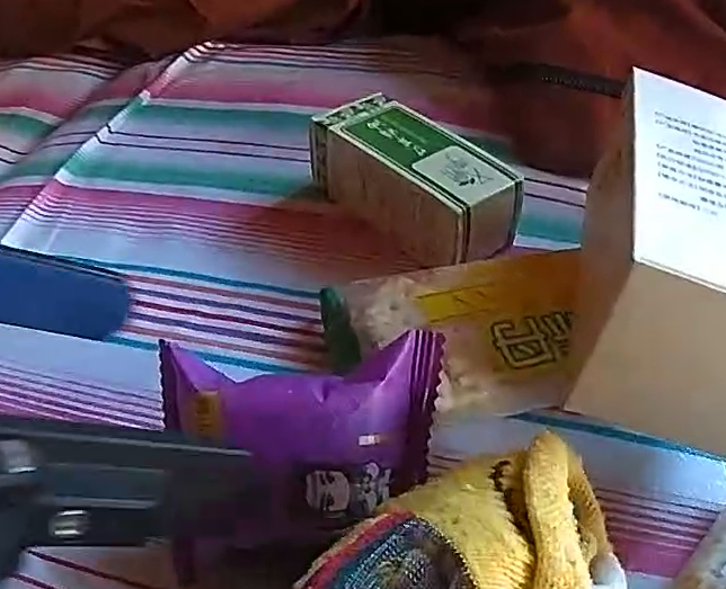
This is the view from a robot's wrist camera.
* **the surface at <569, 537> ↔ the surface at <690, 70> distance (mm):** 220
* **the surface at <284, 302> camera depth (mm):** 216
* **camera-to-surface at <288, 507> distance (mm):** 131
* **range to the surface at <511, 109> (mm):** 275
